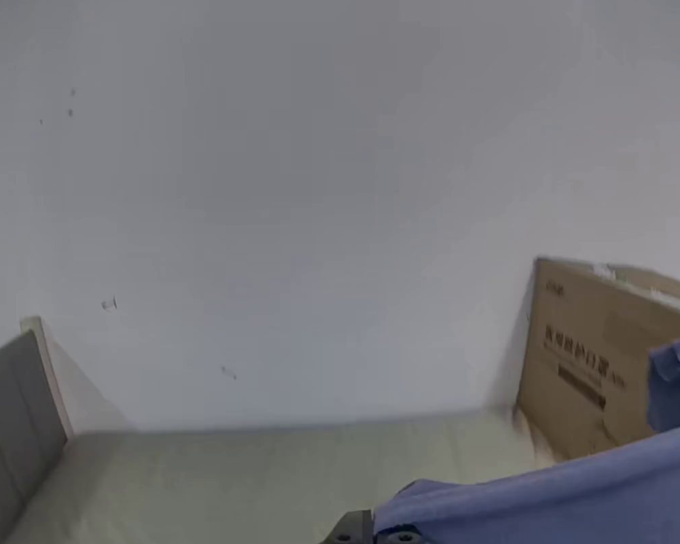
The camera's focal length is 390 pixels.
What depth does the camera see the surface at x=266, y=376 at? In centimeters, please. about 105.4 centimeters
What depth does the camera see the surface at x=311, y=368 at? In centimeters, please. about 106.5 centimeters
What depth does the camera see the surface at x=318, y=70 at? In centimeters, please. about 94.3 centimeters
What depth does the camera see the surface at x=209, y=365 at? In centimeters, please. about 103.2 centimeters
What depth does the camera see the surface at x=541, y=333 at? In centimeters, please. about 105.0 centimeters
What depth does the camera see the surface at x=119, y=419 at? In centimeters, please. about 102.2 centimeters
